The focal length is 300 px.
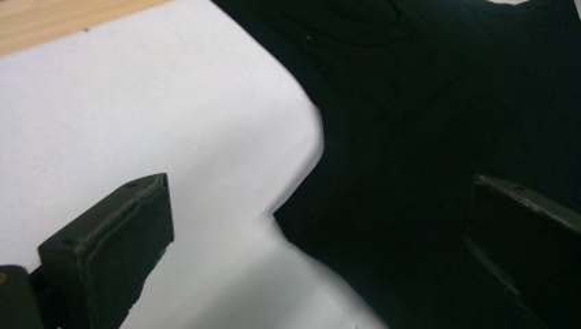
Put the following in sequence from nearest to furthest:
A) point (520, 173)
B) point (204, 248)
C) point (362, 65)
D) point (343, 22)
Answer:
point (204, 248) < point (520, 173) < point (362, 65) < point (343, 22)

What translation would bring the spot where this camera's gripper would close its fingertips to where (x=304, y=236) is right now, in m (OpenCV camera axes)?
(-0.002, 0.028, 0.035)

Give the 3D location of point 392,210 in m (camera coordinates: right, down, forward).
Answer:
(0.055, 0.025, 0.162)

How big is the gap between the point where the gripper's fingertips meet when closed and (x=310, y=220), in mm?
42

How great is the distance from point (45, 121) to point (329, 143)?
16.2 centimetres

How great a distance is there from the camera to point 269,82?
20.4cm

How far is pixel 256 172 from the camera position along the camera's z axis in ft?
0.550

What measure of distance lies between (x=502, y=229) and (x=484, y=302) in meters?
0.093

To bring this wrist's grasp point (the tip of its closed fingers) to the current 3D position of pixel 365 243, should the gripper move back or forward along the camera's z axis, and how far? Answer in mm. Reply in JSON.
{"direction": "forward", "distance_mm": 36}

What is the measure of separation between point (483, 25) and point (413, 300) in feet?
0.868

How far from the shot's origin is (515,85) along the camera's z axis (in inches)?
9.27

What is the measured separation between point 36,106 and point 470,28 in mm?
339

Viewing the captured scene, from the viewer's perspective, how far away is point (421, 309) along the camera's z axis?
0.451ft

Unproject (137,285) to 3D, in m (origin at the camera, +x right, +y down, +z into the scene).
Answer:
(-0.038, 0.030, 0.073)

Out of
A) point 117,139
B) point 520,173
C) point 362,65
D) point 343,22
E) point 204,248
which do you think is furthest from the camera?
point 343,22

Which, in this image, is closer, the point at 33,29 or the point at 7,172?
the point at 7,172

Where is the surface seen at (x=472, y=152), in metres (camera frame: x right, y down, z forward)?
(0.118, -0.008, 0.192)

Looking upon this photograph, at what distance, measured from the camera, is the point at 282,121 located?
0.618 ft

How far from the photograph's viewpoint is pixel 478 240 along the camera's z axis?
84 mm

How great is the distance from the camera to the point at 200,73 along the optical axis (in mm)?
200

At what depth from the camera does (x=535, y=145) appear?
204 millimetres

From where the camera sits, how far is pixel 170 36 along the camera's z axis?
8.43 inches

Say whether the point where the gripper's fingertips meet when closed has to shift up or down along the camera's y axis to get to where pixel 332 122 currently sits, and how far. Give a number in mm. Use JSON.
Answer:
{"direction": "up", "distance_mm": 34}

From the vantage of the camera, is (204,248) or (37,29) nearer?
(204,248)

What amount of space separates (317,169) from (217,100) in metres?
0.079

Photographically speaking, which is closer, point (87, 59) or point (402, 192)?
point (402, 192)
